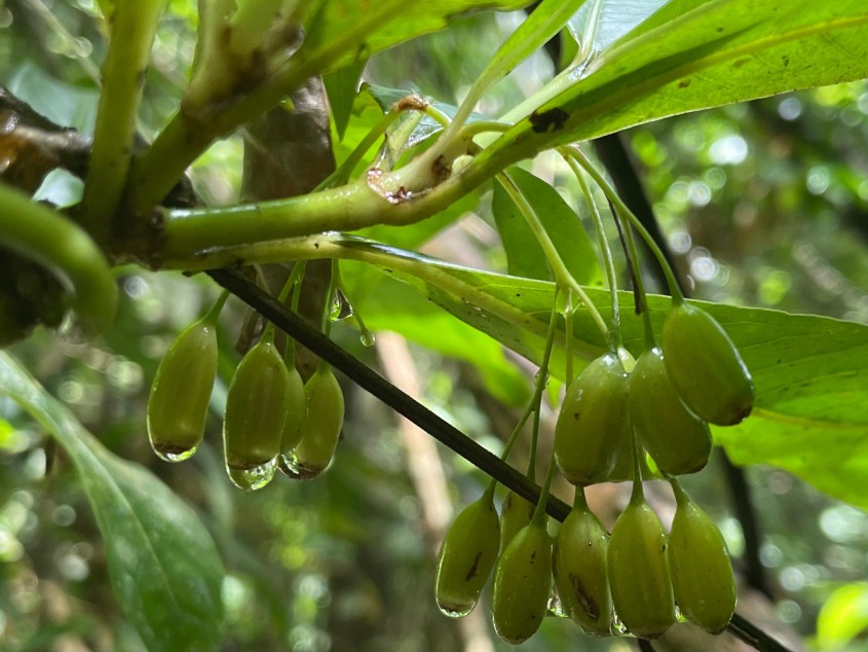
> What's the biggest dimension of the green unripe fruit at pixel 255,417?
roughly 17 mm
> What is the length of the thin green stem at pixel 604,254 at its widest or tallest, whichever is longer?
roughly 21 mm
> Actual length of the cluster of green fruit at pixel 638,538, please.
roughly 42 mm
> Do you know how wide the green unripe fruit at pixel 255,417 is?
roughly 7 mm
